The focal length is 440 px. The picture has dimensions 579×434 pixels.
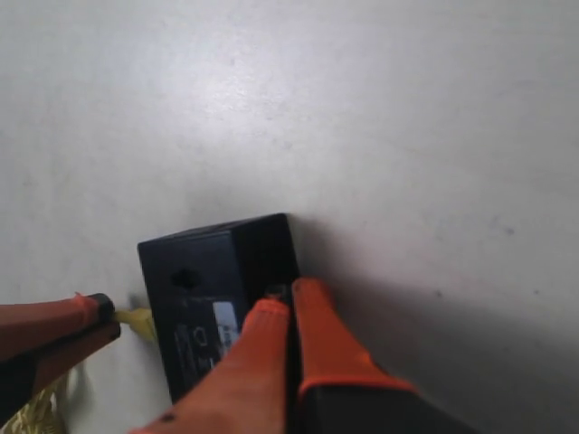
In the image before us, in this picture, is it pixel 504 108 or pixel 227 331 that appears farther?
pixel 227 331

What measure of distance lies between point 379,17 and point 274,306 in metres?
0.071

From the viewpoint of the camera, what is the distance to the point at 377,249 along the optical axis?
11.5cm

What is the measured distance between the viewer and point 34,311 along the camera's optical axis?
158 mm

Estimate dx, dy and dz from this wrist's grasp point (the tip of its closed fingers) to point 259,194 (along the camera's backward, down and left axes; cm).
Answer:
(-2.0, -3.5, 1.1)

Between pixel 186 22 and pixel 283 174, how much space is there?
2.51 inches

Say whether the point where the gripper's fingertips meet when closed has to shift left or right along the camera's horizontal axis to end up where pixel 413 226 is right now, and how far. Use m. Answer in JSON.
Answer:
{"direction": "right", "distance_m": 0.028}

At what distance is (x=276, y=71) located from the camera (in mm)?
127

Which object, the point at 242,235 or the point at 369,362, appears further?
the point at 242,235

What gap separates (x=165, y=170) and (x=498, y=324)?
125mm

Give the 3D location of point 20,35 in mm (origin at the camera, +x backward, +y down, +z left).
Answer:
(-242, -87, 144)

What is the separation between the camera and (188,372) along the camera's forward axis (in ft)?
0.442

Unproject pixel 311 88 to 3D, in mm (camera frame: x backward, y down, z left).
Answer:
(-120, -30, -6)

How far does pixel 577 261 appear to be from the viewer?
8.6 centimetres

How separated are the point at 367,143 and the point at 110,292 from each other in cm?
16.3

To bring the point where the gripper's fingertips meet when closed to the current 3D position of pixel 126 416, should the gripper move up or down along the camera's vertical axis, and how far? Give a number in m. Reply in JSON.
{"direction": "down", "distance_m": 0.078}

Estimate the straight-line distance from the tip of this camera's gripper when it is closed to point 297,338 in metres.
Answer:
0.019

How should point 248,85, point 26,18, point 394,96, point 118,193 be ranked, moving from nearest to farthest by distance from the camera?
1. point 394,96
2. point 248,85
3. point 118,193
4. point 26,18

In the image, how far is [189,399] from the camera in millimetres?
68

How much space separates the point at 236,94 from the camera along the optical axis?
140 millimetres

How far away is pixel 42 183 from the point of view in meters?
0.254

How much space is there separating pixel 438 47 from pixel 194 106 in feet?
0.282

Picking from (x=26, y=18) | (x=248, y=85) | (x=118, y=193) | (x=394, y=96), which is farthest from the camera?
(x=26, y=18)

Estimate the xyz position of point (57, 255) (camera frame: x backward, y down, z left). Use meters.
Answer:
(-0.257, 0.033, 0.132)

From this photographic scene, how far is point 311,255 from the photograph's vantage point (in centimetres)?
13.0

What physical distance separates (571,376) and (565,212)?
3.3cm
